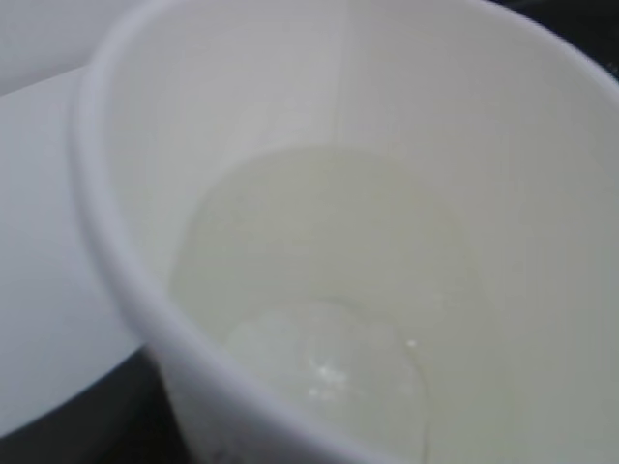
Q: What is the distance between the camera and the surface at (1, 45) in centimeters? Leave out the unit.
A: 35.3
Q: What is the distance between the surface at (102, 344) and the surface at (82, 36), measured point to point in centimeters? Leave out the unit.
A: 30.4
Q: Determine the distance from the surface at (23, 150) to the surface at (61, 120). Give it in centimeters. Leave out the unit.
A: 4.0
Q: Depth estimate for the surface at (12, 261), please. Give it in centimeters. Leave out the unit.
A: 24.0
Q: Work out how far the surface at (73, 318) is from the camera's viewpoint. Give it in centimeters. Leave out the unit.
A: 22.0
